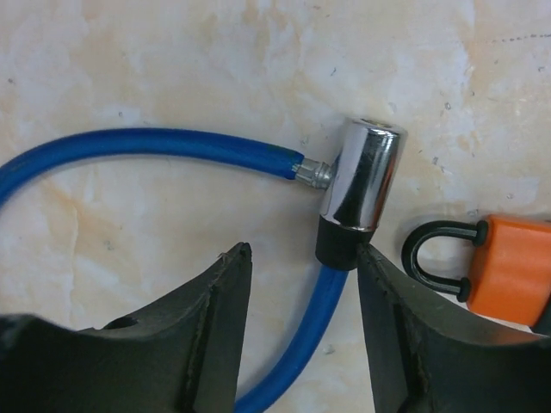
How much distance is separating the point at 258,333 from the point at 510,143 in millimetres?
145

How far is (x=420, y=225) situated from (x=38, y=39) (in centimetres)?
18.5

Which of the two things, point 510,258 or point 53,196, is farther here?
point 53,196

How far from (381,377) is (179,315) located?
5.8 centimetres

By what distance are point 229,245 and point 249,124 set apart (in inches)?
2.29

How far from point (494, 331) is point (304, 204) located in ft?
0.36

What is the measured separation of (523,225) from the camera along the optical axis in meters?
0.13

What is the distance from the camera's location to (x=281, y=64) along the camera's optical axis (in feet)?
0.50

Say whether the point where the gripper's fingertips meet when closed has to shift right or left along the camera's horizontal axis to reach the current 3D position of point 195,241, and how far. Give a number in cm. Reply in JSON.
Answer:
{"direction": "left", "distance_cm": 5.0}

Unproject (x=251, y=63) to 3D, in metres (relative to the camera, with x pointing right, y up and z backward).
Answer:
(-0.009, 0.059, -0.154)

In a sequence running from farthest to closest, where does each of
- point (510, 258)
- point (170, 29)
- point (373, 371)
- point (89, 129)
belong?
point (89, 129), point (170, 29), point (510, 258), point (373, 371)

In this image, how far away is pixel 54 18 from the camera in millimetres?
166

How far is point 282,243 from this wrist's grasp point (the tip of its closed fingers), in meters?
0.03

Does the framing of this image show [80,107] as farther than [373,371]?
Yes

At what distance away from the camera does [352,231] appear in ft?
0.47

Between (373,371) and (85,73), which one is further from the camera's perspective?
(85,73)

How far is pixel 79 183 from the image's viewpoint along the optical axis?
0.613ft

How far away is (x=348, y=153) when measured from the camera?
0.452 ft

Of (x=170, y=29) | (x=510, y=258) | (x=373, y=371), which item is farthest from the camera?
(x=170, y=29)

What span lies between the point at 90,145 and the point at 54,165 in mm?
26

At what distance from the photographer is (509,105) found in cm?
13.7

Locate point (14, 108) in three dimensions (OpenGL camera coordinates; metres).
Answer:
(-0.122, 0.046, -0.183)

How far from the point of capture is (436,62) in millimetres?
139

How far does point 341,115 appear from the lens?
5.99 inches

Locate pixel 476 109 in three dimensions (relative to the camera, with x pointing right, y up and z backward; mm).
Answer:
(80, 38, -140)

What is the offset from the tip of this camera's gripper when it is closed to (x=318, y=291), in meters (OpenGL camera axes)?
(0.008, -0.019, -0.019)

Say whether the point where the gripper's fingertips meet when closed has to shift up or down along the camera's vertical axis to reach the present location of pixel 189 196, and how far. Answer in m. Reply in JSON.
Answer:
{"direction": "up", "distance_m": 0.024}
